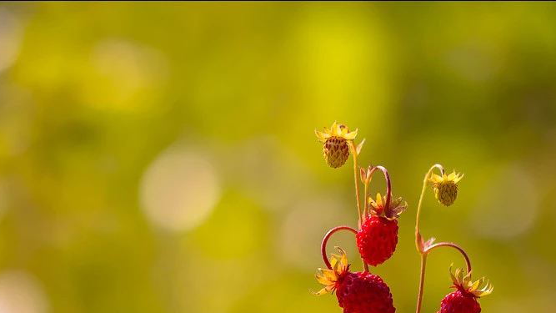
**Question:** Measure the strawberry stem at x=420, y=204 to the curved stem at x=419, y=299, straight line. I need it in metres.
**Answer:** 0.017

**Question:** Give me the depth of pixel x=375, y=311. I need it in metres.
**Answer:** 0.196

**Question:** Tell me the distance from the camera to the curved stem at x=419, y=299. I need it in metres.
**Answer:** 0.194

**Question:** If I drew a straight line from pixel x=351, y=302 to pixel x=337, y=270, how long would it be, in metres?
**Answer:** 0.010

**Question:** What's the depth to the strawberry stem at x=420, y=204, in metres?
**Answer:** 0.194

**Question:** Judge whether pixel x=337, y=270 lies more than 0.37 m away from the camera.
**Answer:** no

